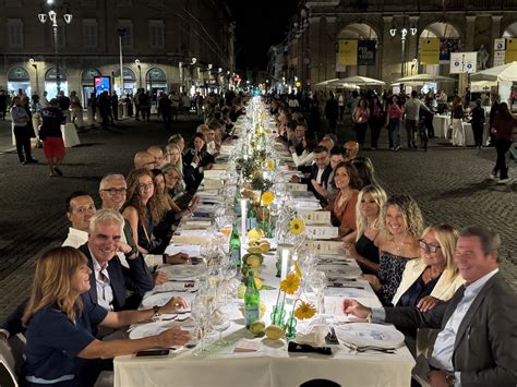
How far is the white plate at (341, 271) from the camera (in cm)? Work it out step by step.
Edges: (317, 269), (360, 270)
True size ≈ 31.8 cm
Apparent size = √((360 - 317)² + (270 - 269)²) = 43 px
Focal length ≈ 660 px
Distance from the camera = focal length × true size / apparent size = 660 × 31.8 / 43 = 488.1 cm
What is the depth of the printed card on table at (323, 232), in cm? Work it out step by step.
Edges: (304, 232), (338, 232)
True size ≈ 30.6 cm
Apparent size = 338 - 304 = 34 px
Distance from the camera = focal length × true size / apparent size = 660 × 30.6 / 34 = 594.0 cm
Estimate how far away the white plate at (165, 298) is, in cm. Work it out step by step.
Edges: (143, 299), (193, 299)
True size ≈ 33.0 cm
Apparent size = 193 - 143 = 50 px
Distance from the camera = focal length × true size / apparent size = 660 × 33.0 / 50 = 435.6 cm
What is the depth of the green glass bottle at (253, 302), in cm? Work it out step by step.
Edges: (249, 270), (249, 326)
True size ≈ 32.0 cm
Apparent size = 326 - 270 = 56 px
Distance from the camera = focal length × true size / apparent size = 660 × 32.0 / 56 = 377.1 cm
